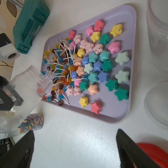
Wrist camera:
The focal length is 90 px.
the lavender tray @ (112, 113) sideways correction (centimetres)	8 right
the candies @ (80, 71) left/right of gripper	right
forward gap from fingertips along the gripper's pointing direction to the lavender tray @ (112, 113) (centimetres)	8
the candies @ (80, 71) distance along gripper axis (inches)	6
